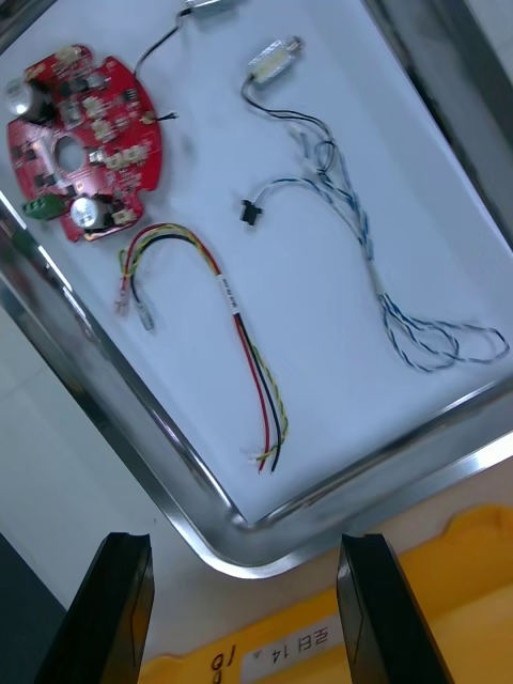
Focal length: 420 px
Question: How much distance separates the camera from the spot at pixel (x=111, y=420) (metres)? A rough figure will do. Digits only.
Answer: 0.23

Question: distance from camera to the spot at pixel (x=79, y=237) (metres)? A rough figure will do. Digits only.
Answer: 0.24

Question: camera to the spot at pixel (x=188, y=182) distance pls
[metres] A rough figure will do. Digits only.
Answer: 0.23

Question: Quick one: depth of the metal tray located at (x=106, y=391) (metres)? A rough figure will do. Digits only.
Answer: 0.24

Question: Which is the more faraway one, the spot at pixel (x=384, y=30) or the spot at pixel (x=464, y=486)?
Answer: spot at pixel (x=464, y=486)

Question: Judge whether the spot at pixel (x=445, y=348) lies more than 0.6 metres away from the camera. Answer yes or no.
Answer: No.

